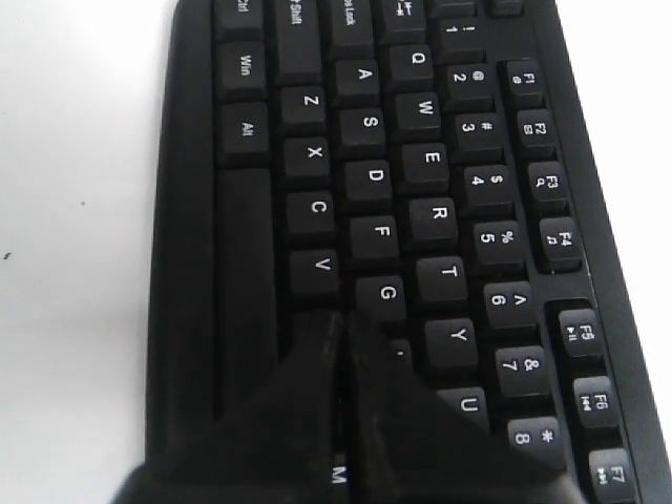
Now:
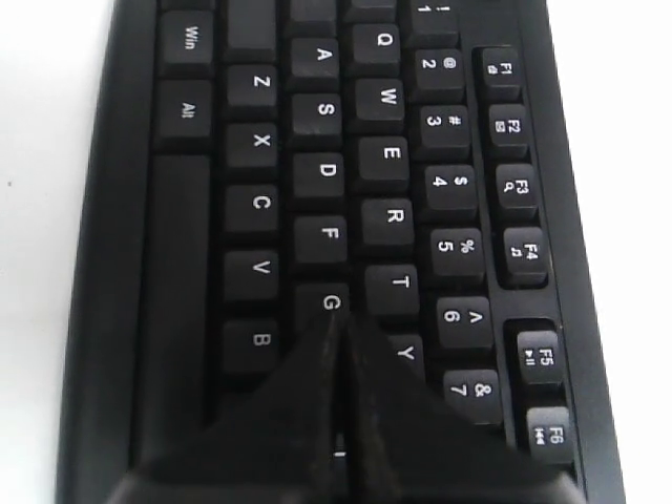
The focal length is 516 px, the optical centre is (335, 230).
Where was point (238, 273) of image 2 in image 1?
[302, 270]
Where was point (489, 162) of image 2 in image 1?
[521, 161]
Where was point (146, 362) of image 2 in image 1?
[227, 353]
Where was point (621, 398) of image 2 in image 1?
[654, 372]
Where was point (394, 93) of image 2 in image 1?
[430, 105]
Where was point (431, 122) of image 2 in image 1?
[465, 128]
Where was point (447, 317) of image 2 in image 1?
[494, 301]
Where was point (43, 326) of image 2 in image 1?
[125, 328]
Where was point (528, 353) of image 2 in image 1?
[570, 329]
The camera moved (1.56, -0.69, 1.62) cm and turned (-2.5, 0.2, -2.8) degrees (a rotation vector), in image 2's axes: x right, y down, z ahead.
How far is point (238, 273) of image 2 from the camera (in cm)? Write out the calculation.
In image 1: (302, 270)
Lens distortion: small
With the camera's turn undone = (302, 270) rotated by (2.5, -0.2, 2.8) degrees = (299, 246)
Disparity in x = 299 - 238 = 61 px
Pixels from centre = 299 - 335 = -36 px
Depth = (focal length * move right - pixels from centre * move ahead) / disparity = (516 * 1.56 - (-36) * 1.62) / 61 = (804.96 - (-58.32)) / 61 = 863.28 / 61 = 14.2 cm
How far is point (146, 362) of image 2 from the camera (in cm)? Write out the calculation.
In image 1: (227, 353)
Lens distortion: small
With the camera's turn undone = (227, 353) rotated by (2.5, -0.2, 2.8) degrees = (221, 324)
Disparity in x = 221 - 146 = 75 px
Pixels from centre = 221 - 335 = -114 px
Depth = (focal length * move right - pixels from centre * move ahead) / disparity = (516 * 1.56 - (-114) * 1.62) / 75 = (804.96 - (-184.68)) / 75 = 989.64 / 75 = 13.2 cm
